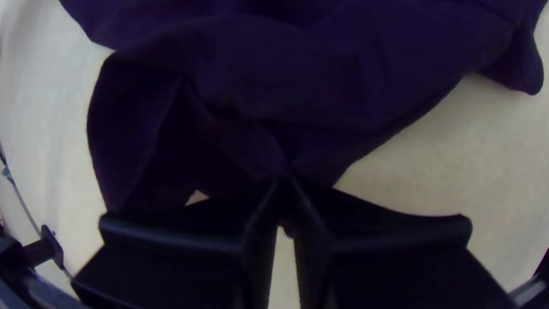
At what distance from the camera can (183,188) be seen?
0.14 m

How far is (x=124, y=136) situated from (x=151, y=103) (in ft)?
0.09

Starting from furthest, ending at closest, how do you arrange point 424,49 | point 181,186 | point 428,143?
point 181,186 > point 428,143 > point 424,49

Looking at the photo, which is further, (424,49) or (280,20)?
(280,20)

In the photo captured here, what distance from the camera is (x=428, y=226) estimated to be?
40mm

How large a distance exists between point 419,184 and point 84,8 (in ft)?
0.90

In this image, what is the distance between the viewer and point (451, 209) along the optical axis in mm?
123

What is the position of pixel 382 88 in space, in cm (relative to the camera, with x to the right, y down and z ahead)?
(4.9, -2.9, 10.6)

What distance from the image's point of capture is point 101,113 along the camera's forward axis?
0.405 feet

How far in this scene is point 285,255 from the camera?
14.6 cm

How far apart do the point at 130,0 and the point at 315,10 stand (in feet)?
0.41

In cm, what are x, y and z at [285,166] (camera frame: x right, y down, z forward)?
(0.5, 0.6, 12.2)

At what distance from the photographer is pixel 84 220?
0.604 ft

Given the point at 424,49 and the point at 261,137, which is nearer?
the point at 424,49

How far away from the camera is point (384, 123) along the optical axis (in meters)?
0.11

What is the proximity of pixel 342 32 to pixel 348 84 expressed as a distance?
0.087ft

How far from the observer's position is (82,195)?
0.584ft

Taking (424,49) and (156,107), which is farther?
(156,107)

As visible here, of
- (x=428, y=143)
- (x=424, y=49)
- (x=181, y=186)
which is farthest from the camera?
(x=181, y=186)

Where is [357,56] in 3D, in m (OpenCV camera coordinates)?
(0.039, -0.045, 0.108)

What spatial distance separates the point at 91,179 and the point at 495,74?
297 millimetres

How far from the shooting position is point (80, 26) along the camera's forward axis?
14.1 centimetres

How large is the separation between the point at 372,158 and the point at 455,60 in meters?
0.07
